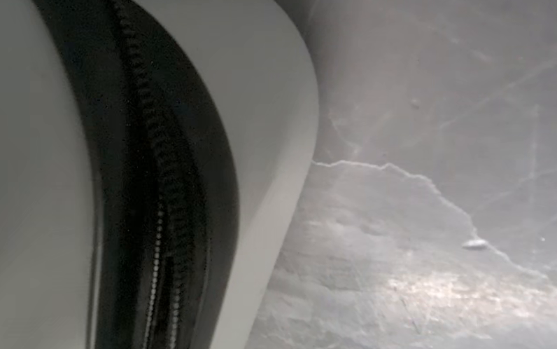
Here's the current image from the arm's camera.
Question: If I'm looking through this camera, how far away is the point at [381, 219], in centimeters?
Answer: Maybe 20.0 centimeters.

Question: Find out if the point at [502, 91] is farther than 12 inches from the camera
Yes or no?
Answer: no

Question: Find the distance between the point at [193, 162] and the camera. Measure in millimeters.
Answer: The depth is 94 millimeters.

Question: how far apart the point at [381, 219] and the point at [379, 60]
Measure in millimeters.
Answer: Roughly 60 millimeters in a straight line.

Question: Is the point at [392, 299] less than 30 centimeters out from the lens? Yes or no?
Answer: yes

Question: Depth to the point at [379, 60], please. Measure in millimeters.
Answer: It's 173 millimeters away.

